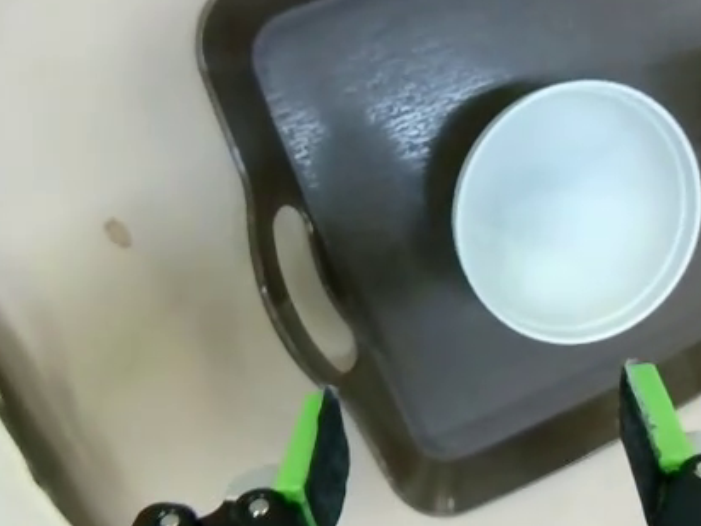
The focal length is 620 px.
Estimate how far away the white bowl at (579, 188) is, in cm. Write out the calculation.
Physical span ≈ 12.3 cm
Edges: (577, 82), (577, 343)
Span in pixels = 343 - 82 = 261 px
Depth = focal length · physical span / span in pixels = 620 · 12.3 / 261 = 29.2 cm
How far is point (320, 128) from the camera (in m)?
0.28
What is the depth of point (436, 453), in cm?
31.8
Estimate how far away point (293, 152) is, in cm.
28.1
